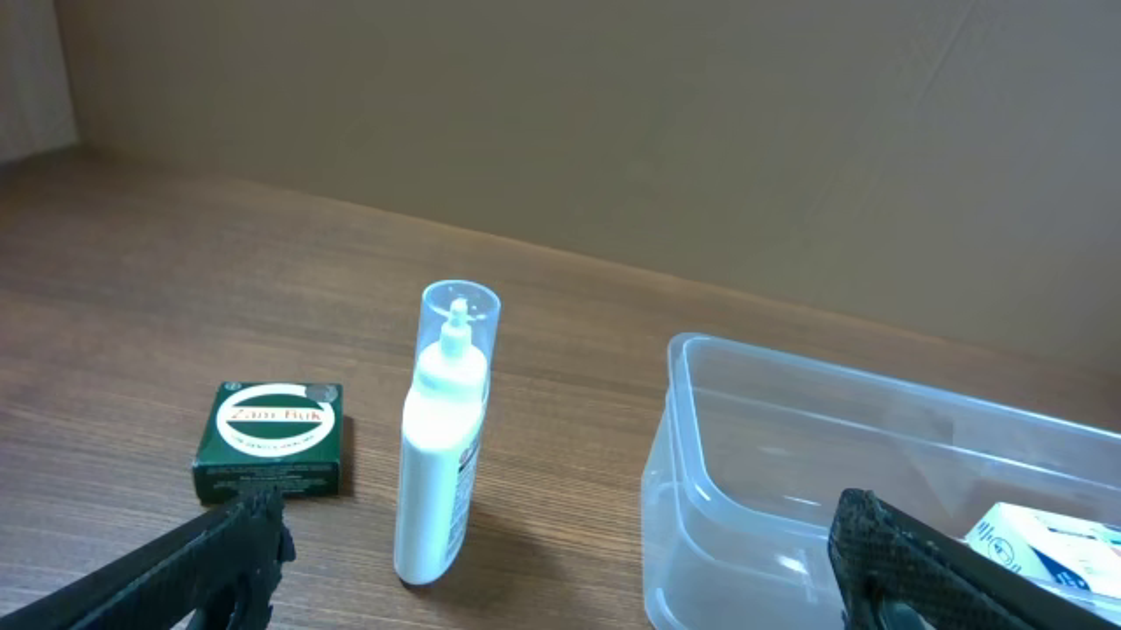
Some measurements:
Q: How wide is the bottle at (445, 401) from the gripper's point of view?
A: 29 mm
